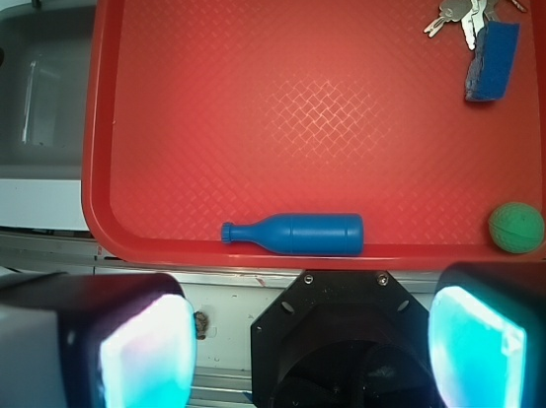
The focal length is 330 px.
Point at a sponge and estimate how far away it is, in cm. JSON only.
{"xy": [493, 61], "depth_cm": 26.4}
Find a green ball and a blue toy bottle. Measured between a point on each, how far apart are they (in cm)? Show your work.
Green ball: at (517, 227), depth ≈ 25.9 cm
Blue toy bottle: at (294, 233), depth ≈ 26.1 cm
Gap across the image ≈ 18.4 cm
Depth gap = 26.1 - 25.9 = 0.2 cm
Total distance = sqrt(gap across the image^2 + depth gap^2) = sqrt(18.4^2 + 0.2^2) = 18.4 cm
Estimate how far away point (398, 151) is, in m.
0.285
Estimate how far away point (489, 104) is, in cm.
28.4
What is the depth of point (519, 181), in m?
0.281
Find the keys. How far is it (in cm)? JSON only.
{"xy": [475, 6], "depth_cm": 28.4}
